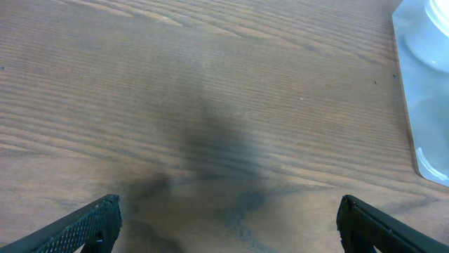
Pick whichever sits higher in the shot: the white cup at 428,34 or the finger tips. the white cup at 428,34
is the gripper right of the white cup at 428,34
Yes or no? no
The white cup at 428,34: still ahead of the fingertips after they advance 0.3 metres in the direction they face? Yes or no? no
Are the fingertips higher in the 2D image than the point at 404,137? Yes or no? no
